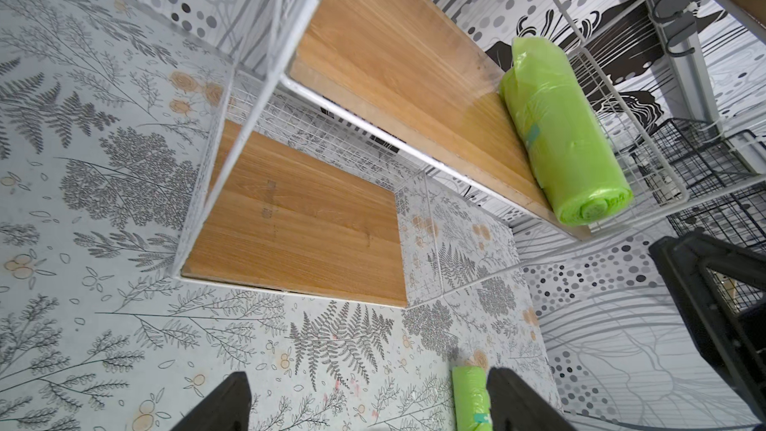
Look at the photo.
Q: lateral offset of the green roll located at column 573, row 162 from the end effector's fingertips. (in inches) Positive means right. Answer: 5.8
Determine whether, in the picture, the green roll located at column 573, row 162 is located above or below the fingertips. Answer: above
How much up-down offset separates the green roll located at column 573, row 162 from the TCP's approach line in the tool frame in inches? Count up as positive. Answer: 1.2
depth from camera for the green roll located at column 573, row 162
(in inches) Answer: 8.0
